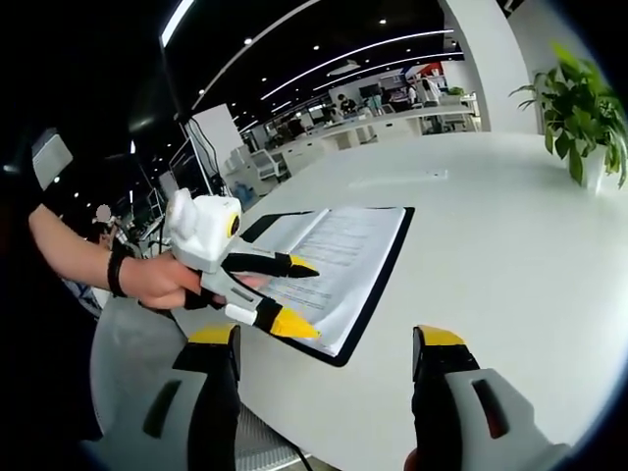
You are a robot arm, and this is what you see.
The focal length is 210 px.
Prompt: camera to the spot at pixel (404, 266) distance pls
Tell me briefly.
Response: Around 0.27 meters.

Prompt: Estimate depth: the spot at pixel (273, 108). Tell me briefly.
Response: I'd say 4.71 meters.

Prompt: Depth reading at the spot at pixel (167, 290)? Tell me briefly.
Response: Close to 0.18 meters.

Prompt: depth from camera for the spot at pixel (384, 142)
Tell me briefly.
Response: 0.99 meters.

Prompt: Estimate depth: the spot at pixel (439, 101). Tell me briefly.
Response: Close to 3.03 meters.

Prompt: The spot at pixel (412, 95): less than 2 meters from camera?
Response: no

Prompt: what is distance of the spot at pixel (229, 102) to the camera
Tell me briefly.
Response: That's 4.04 meters.

